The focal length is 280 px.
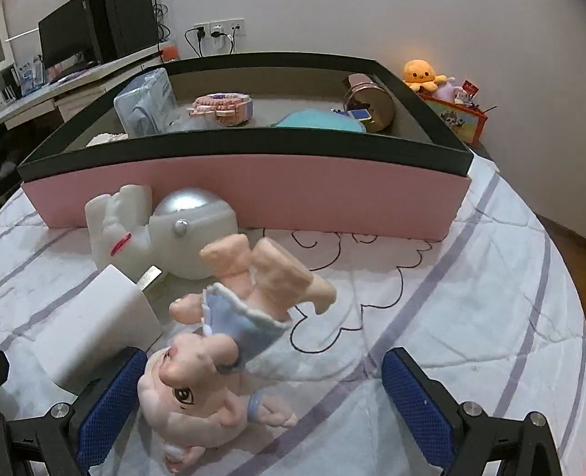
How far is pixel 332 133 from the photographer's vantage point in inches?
4.57

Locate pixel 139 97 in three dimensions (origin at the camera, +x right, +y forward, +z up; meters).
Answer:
(-0.115, 0.178, 0.115)

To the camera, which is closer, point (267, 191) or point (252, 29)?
point (267, 191)

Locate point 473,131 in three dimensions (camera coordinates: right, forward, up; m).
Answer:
(0.760, 0.938, 0.462)

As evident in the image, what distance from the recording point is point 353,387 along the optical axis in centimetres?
9.8

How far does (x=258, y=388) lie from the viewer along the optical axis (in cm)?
9.7

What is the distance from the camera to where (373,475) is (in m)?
0.072

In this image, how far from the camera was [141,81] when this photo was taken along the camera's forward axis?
0.197m

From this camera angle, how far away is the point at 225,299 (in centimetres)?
7.2

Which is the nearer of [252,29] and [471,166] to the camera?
[471,166]

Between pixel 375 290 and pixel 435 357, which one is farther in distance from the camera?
pixel 375 290

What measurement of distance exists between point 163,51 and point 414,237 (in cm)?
137.2

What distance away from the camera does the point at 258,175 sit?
131mm

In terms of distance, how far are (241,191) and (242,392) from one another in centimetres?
9.4

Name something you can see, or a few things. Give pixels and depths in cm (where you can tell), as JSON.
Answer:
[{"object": "clear case", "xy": [146, 105]}, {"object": "blue dress", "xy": [243, 326], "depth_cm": 7.0}, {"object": "white charger block", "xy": [96, 324], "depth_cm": 7.6}]

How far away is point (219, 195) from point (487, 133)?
4.942 ft

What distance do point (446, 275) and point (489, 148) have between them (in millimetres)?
1474

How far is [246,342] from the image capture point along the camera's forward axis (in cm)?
7.1
